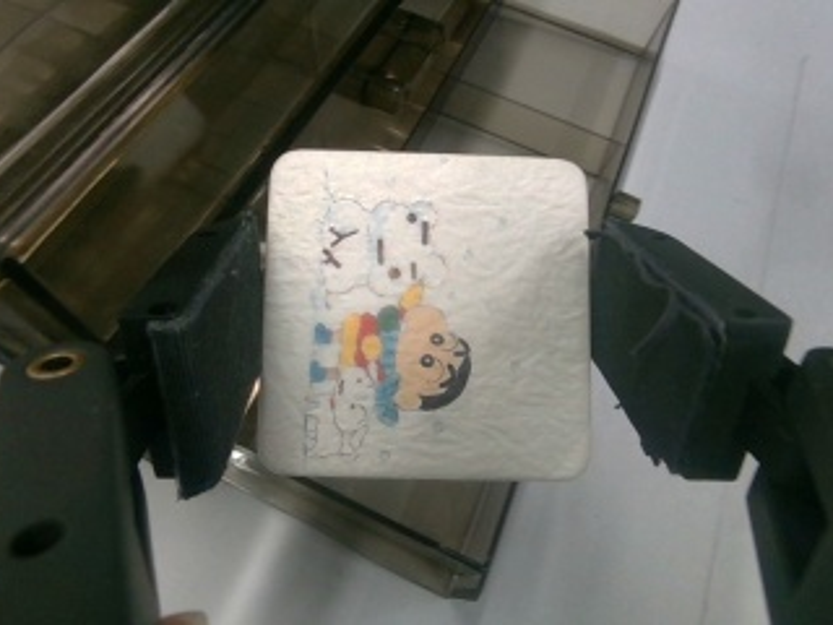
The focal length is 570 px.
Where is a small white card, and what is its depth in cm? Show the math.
Position in the image: (428, 371)
Opposite edges: (422, 478), (431, 155)
Size in pixels = sqrt((431 - 422)^2 + (478 - 155)^2) = 323 px
Real size ≈ 5.2 cm
Depth = focal length * real size / size in pixels = 570 * 5.2 / 323 = 9.2 cm
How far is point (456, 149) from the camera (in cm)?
20.7
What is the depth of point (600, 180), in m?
0.21
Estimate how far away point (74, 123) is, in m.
0.08
